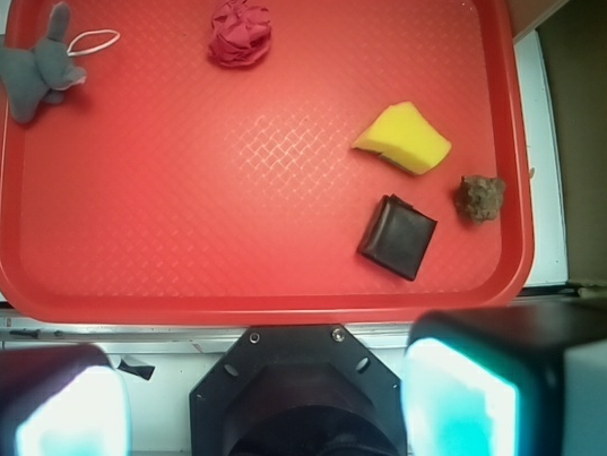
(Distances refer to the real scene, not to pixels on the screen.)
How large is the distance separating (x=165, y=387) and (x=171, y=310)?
68 mm

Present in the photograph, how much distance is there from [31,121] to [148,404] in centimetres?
25.3

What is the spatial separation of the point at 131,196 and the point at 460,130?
28.0 cm

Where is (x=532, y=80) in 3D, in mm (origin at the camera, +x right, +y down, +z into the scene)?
(210, -133, 338)

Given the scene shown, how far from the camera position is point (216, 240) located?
294 millimetres

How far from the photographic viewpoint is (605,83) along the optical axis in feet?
0.947

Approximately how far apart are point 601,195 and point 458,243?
0.398 ft

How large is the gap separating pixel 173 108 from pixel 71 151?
91mm

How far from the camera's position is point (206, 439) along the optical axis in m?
0.267

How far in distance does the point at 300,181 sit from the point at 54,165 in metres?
0.203

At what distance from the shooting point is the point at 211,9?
0.303m

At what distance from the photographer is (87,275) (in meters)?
0.282

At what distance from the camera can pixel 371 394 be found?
0.895 ft

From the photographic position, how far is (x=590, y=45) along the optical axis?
29.7 cm

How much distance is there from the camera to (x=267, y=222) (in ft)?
0.983

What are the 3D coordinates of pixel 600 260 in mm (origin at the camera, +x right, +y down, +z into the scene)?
(240, 27, 301)

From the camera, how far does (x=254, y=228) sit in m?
0.298

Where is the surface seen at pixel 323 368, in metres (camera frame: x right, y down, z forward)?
(0.015, 0.098, 0.265)
